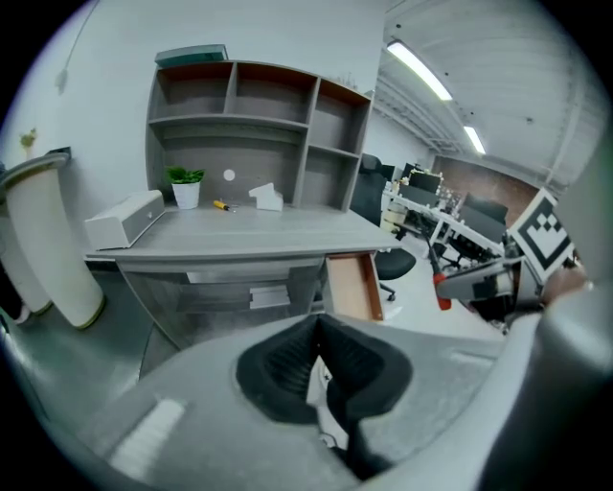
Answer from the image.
Measured from the camera, point (x=318, y=267) is 46.6 centimeters away.
Measured in 3D, the distance from point (x=256, y=263) to point (x=318, y=267) is 19.8 centimeters.
Depth-wise, of point (x=390, y=131) and point (x=392, y=274), the nearer is point (x=392, y=274).
Measured from the camera, point (x=413, y=154) sits behind point (x=256, y=263) by 322.7 centimeters.
Point (x=333, y=209) has a depth from the camera of 73.3 centimeters.
The estimated depth of point (x=264, y=182) from the camera is 63.2 centimeters.
The straight-line distance between point (x=390, y=131) and point (x=413, y=154) is 122.1 centimeters.
Between point (x=264, y=182) and point (x=333, y=209), the distance is 36.6 centimeters.
